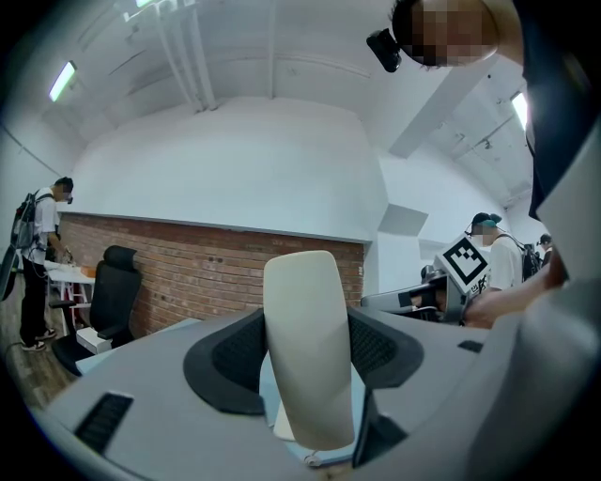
what depth is point (x=262, y=321) at
A) 78cm
B) 8cm
C) 37cm
D) 18cm
B) 8cm
what depth is point (x=177, y=175) at
A) 185cm
B) 389cm
C) 88cm
C) 88cm
what depth is point (x=209, y=124) at
A) 54cm
B) 106cm
B) 106cm
what depth is point (x=250, y=229) at
A) 185cm
B) 90cm
B) 90cm
what depth is point (x=405, y=270) at
A) 62cm
B) 88cm
C) 126cm
D) 180cm
B) 88cm
what depth is point (x=212, y=307) at
A) 18cm
B) 38cm
C) 8cm
D) 83cm
D) 83cm
Compute the depth of point (x=275, y=111) in camera coordinates.
A) 120cm
B) 189cm
A) 120cm
